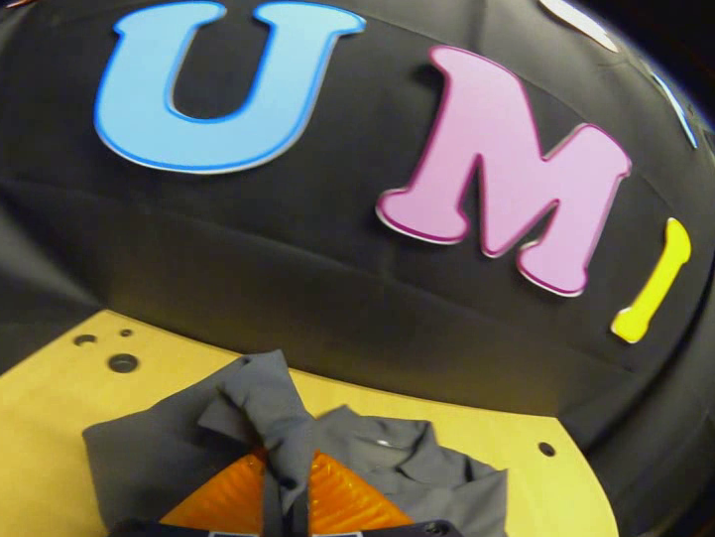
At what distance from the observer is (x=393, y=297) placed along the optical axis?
1.436ft

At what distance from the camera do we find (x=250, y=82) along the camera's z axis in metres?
0.299

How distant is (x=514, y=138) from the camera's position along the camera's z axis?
0.339 meters

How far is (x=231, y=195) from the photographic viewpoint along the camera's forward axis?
1.187ft

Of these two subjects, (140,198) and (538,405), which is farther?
(538,405)

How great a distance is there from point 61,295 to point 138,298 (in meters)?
0.198

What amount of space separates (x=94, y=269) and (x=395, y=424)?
583 millimetres

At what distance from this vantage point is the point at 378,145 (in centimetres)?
34.7

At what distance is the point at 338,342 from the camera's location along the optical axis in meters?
0.482

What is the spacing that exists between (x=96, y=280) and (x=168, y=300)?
152 mm

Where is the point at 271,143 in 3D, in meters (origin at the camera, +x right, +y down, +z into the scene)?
(-0.091, -0.167, 0.333)

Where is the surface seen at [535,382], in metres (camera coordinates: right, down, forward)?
(0.362, 0.228, 0.517)

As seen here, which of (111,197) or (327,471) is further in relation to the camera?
(111,197)

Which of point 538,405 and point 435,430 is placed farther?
point 538,405

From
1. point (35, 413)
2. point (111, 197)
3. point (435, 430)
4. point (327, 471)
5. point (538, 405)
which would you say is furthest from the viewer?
point (538, 405)

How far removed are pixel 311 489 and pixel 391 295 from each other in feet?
1.168

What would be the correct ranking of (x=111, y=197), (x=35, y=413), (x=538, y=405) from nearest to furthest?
(x=35, y=413) < (x=111, y=197) < (x=538, y=405)

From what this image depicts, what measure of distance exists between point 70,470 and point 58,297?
42.0 centimetres

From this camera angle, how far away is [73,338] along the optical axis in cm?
36.6

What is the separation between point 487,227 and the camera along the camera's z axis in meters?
0.388

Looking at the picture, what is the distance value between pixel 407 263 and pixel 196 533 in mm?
390

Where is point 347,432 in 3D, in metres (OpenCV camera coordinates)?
(-0.004, 0.264, 0.400)

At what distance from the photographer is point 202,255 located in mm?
400
